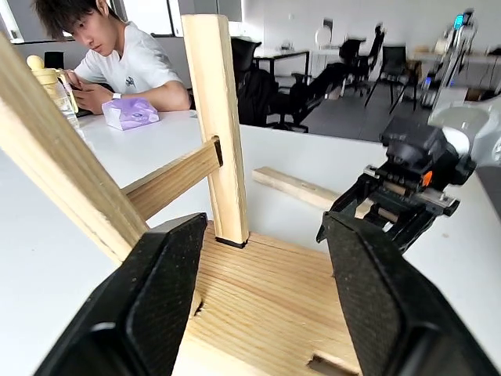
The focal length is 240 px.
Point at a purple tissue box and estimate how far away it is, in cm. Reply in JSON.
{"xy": [131, 113], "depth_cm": 67.3}
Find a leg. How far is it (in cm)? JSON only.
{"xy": [213, 77], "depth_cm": 19.3}
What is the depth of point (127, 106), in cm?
66.7
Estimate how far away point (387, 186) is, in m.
0.218
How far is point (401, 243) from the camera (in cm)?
19.2
